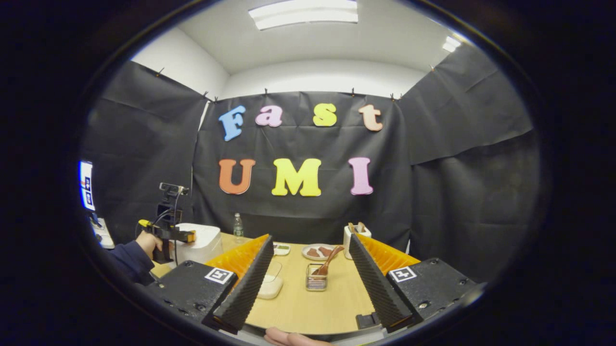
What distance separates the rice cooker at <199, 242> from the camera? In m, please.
0.353 m
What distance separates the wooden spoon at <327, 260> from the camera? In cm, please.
45.4 cm
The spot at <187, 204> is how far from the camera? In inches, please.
36.7 in
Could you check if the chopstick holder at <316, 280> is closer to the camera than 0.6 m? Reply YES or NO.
YES
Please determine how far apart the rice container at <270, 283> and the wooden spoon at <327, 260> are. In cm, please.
23.1 cm
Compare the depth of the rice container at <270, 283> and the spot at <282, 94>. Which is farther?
The spot at <282, 94>
